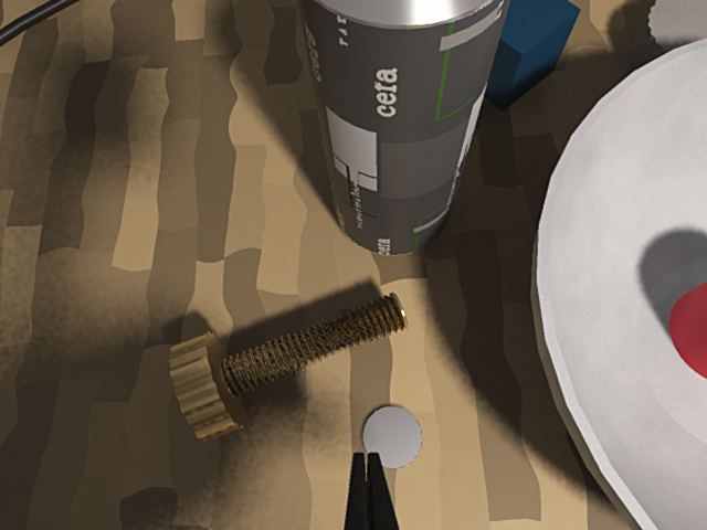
In this image, the depth of the block at [528, 48] is roughly 9 in.
Comparing the coin at [393, 436] and the can at [398, 108], the more distant object is the coin.
The direct distance between the block at [528, 48] and the can at [398, 108] works out to 5 in.
Along the camera's viewing axis, the cap at [666, 31] is 9 in out.
Measured in 3D, the distance from the cap at [666, 31] to pixel [84, 225] is 11 in.
